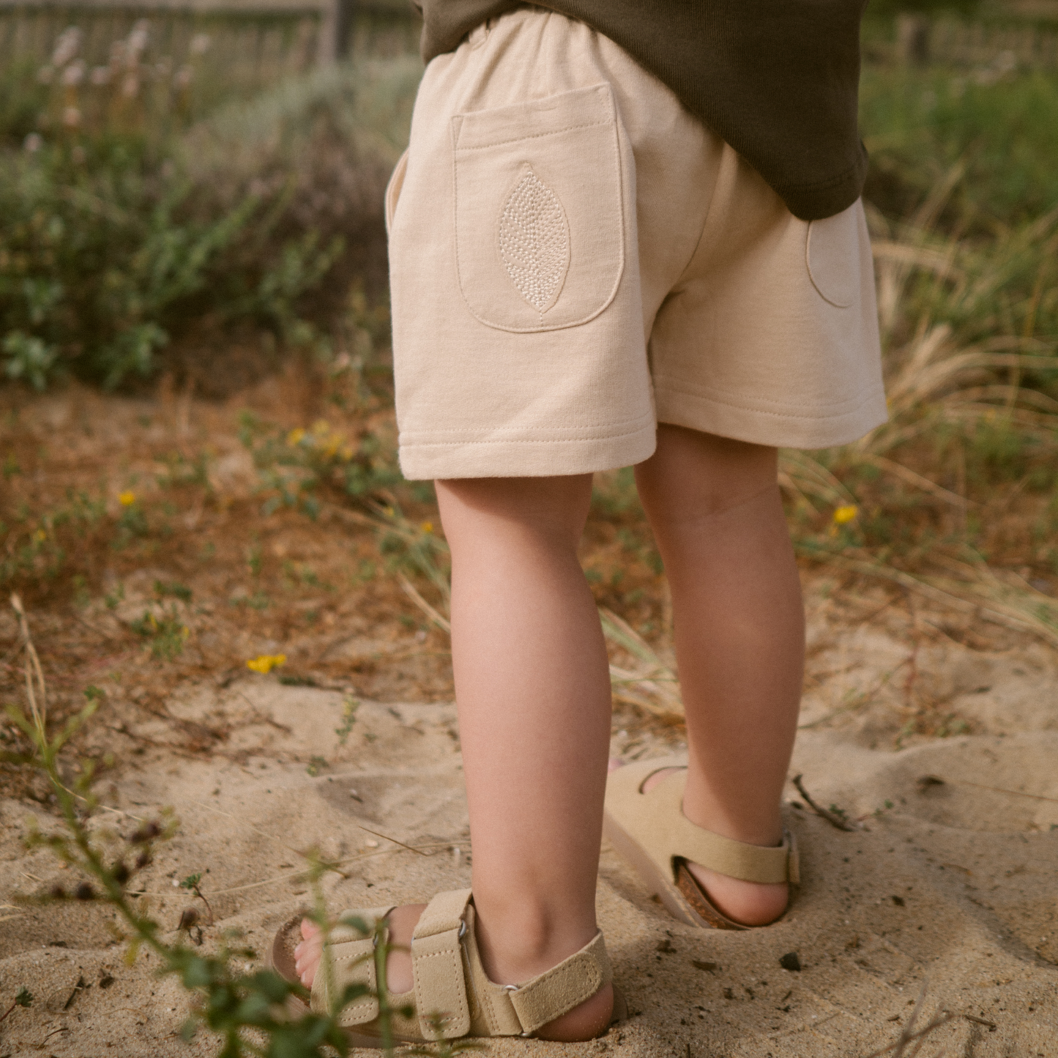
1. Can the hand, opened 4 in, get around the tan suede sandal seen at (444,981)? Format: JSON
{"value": true}
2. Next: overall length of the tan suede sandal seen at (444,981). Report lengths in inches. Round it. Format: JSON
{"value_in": 6}
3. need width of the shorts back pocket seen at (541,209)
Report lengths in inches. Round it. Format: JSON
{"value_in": 3}
